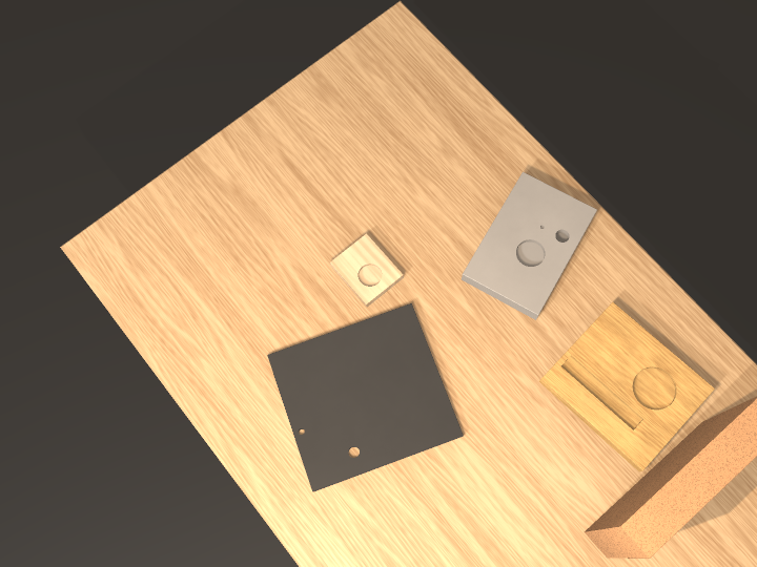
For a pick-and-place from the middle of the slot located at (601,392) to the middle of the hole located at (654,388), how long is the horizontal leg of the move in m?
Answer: 0.06
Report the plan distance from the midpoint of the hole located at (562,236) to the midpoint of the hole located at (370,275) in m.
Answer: 0.22
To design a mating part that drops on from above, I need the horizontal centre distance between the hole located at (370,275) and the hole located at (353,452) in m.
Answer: 0.20
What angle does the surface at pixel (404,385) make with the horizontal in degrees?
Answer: 0
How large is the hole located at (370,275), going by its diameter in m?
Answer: 0.03
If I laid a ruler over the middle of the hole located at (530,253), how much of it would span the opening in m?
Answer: 0.03
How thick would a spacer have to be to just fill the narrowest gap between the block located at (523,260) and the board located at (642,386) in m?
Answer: 0.05
